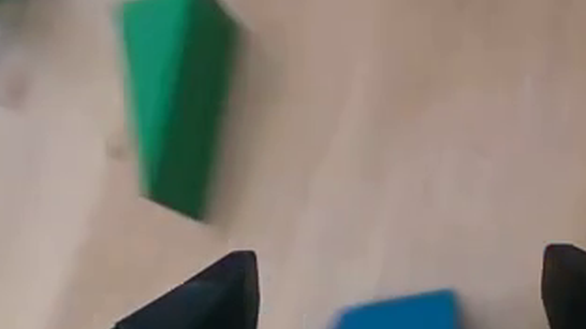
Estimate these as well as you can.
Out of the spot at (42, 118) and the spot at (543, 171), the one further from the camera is the spot at (42, 118).
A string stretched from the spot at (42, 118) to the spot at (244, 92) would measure 75 mm.
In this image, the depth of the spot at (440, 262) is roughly 158 mm.
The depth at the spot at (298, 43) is 194 mm.
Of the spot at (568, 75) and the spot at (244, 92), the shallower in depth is the spot at (568, 75).
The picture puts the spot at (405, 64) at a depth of 180 mm.
